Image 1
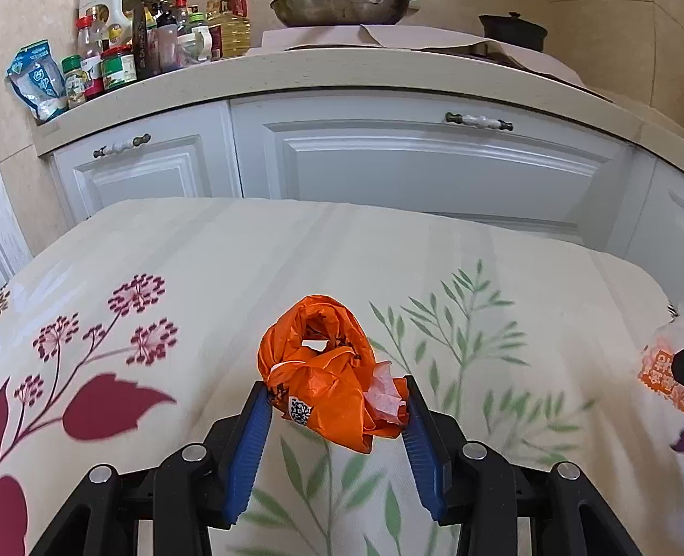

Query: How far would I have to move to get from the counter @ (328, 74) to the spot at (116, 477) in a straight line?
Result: 19.4in
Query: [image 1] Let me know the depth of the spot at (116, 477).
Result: 2.2in
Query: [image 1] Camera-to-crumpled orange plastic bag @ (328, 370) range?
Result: 3.9in
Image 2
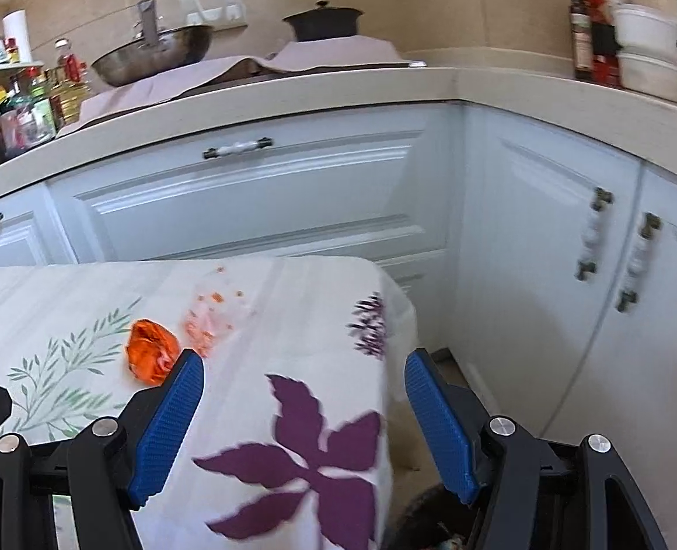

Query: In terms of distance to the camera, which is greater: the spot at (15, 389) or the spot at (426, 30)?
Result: the spot at (426, 30)
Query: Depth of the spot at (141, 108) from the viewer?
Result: 20.1in
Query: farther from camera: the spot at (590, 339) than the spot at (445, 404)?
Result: yep
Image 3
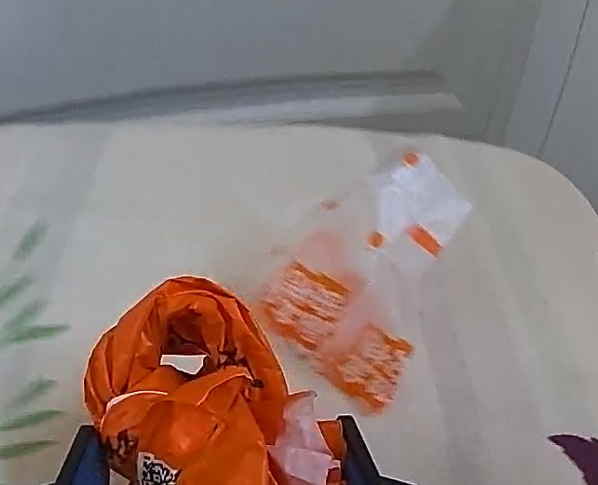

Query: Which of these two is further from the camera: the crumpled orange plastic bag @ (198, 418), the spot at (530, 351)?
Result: the spot at (530, 351)
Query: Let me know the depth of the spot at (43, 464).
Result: 5.0in
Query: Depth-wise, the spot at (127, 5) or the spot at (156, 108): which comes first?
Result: the spot at (127, 5)
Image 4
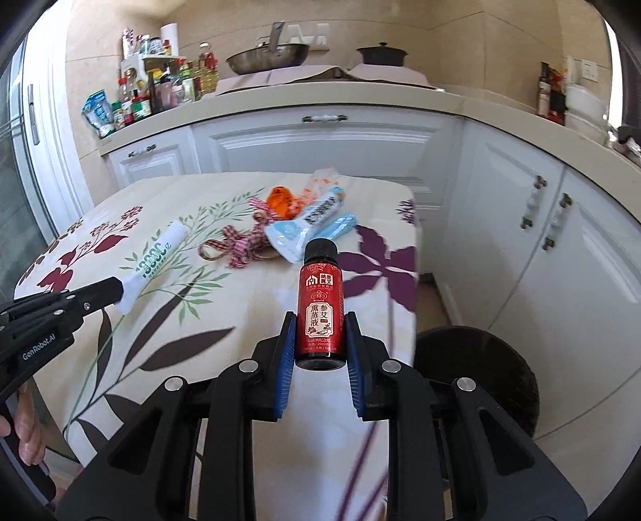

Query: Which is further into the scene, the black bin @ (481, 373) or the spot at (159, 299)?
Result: the black bin @ (481, 373)
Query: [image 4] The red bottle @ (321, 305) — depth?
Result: 4.4in
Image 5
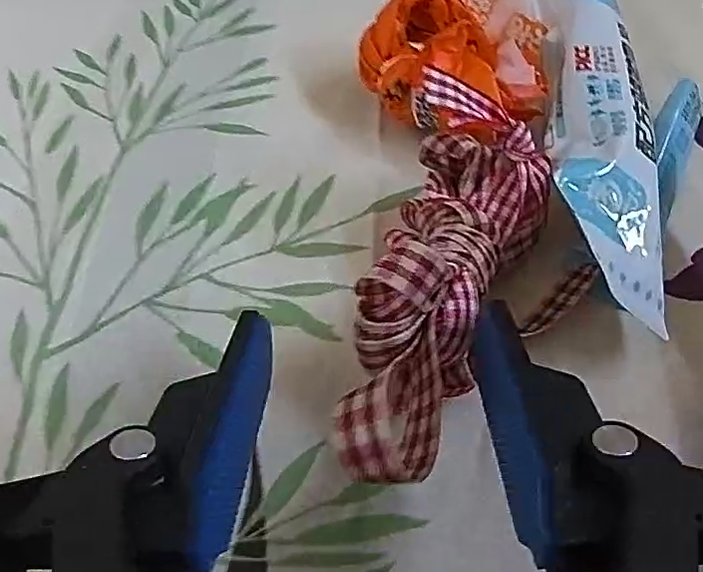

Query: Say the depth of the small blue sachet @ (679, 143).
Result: 6.6in
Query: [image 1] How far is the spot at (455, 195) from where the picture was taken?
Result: 21.3in
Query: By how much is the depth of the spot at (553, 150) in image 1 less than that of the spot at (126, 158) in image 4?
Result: 4.5in
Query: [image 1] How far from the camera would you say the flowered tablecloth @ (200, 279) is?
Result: 9.7in
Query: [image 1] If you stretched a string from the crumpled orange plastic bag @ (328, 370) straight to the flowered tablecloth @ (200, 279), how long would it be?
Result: 7.2in
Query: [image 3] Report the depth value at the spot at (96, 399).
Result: 4.1in
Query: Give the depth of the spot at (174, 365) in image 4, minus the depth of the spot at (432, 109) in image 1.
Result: -11.7in
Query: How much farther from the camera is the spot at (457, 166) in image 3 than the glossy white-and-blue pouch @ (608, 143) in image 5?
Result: 4.4in
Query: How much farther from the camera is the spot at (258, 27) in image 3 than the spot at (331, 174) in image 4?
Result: 6.9in
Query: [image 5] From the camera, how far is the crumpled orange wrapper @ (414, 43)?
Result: 6.7in
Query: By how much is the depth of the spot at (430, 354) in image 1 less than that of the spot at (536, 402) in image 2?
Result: 13.9in
